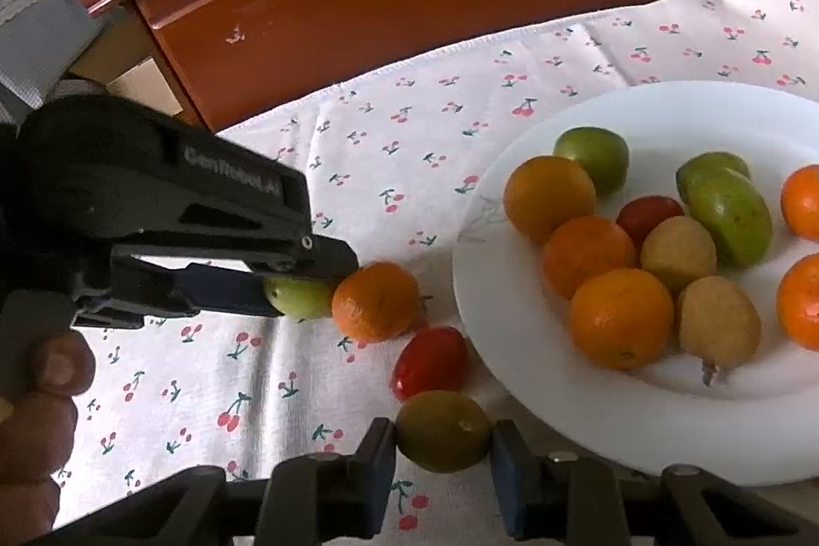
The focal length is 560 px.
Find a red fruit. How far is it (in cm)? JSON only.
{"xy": [432, 360], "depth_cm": 18.6}
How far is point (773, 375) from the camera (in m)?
0.150
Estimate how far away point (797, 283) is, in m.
0.144
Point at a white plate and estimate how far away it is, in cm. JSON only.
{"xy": [784, 418], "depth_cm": 13.6}
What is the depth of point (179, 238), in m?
0.145
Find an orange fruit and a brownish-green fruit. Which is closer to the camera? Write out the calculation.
Orange fruit: pixel (623, 313), depth ≈ 15.3 cm
Brownish-green fruit: pixel (445, 431), depth ≈ 12.3 cm
Comparison: 12.3 < 15.3
Closer to the camera: brownish-green fruit
